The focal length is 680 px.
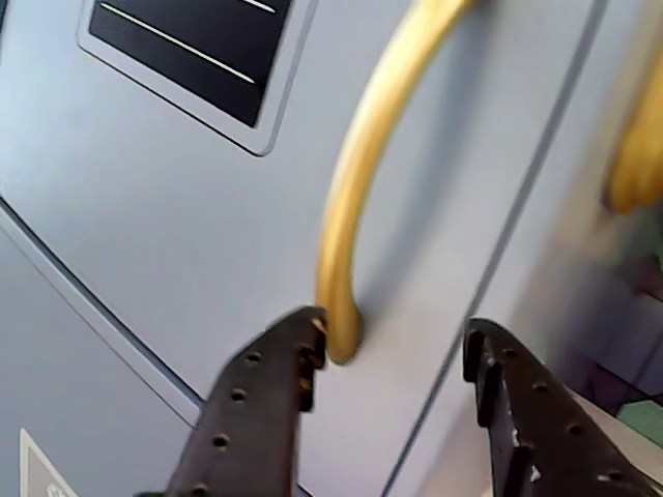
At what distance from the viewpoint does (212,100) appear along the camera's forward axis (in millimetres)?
253

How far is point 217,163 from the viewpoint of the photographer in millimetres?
257

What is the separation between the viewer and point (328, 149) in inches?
8.78

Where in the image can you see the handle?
(364, 186)

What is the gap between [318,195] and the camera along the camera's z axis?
23.0 cm
